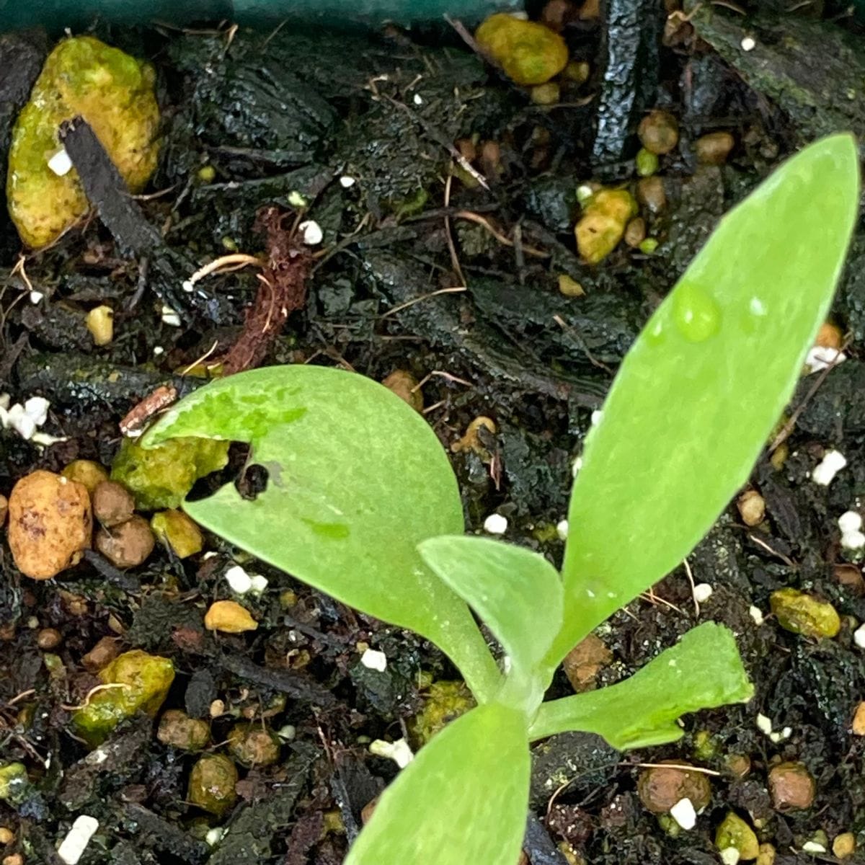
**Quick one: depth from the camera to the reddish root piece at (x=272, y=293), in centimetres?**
Close to 15 centimetres.

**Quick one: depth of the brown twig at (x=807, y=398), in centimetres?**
Close to 15 centimetres.

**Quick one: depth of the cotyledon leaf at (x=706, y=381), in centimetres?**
Close to 11 centimetres.

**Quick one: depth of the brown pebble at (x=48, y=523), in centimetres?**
Close to 15 centimetres.

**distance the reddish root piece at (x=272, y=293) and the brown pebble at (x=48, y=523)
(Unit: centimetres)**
Straight line: 3 centimetres.

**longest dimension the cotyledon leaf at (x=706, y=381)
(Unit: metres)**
0.04 metres end to end.

